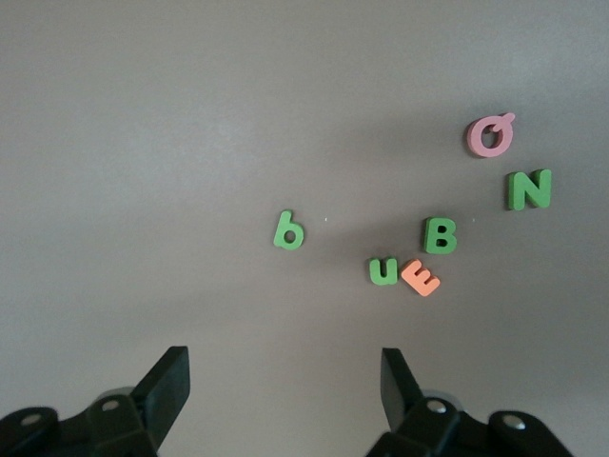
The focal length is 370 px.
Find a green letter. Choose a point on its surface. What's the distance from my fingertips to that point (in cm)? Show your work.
Where the fingertips would meet: pixel (284, 372), depth ≈ 16.4 cm
Green letter: pixel (441, 242), depth ≈ 32.3 cm
Ahead = object depth - fingertip depth = 32.3 - 16.4 = 15.9 cm
Right of the fingertips ≈ 12.8 cm
Down from the fingertips ≈ -5.4 cm
Straight-line distance = √(ahead² + right² + down²) = √(15.9² + 12.8² + (-5.4)²) = 21.1 cm
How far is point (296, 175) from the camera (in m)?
0.317
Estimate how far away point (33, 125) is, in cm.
31.9
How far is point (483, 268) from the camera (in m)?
0.326
